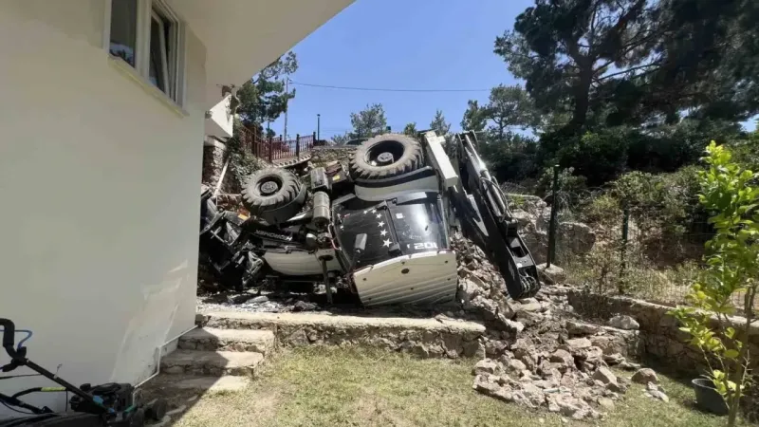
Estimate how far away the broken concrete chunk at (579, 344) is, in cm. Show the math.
Edge pixels: (566, 346), (590, 341)
Physical span ~ 31.9 cm
Span in the image = sqrt((590 - 566)**2 + (346 - 341)**2) = 25 px
Focal length ~ 420 px
Distance from the camera = focal length * physical span / span in the image = 420 * 31.9 / 25 = 535.9 cm
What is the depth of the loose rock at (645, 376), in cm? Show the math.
Edge pixels: (631, 379), (659, 379)
Physical span ~ 31.8 cm
Span in the image = 659 - 631 = 28 px
Distance from the camera = focal length * physical span / span in the image = 420 * 31.8 / 28 = 477.0 cm
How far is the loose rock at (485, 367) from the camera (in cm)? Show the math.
Edge pixels: (472, 368), (499, 367)
Physical span ~ 29.9 cm
Span in the image = sqrt((499 - 472)**2 + (368 - 367)**2) = 27 px
Distance from the camera = focal length * physical span / span in the image = 420 * 29.9 / 27 = 465.1 cm
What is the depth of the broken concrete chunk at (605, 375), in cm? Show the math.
Edge pixels: (593, 372), (618, 382)
Physical span ~ 27.8 cm
Span in the image = sqrt((618 - 593)**2 + (382 - 372)**2) = 27 px
Distance from the camera = focal length * physical span / span in the image = 420 * 27.8 / 27 = 432.4 cm
